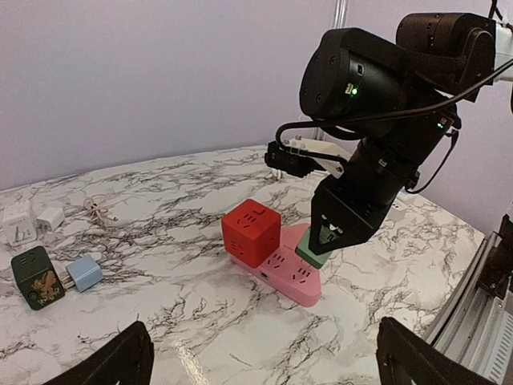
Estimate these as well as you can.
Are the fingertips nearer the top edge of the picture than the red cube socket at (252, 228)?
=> no
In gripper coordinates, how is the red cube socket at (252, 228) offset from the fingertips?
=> left by 14 mm / down by 87 mm / forward by 227 mm
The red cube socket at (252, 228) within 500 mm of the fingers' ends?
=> yes
